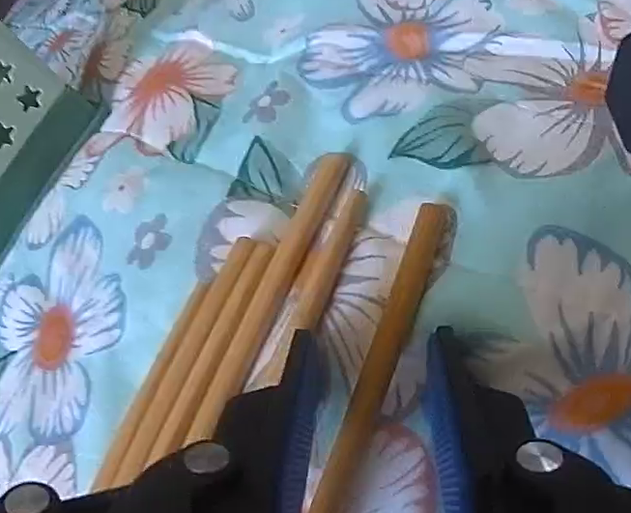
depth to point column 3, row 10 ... 19 in
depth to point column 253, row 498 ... 3 in
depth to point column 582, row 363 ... 4 in
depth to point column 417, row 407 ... 4 in
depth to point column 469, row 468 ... 3 in
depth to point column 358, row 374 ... 5 in
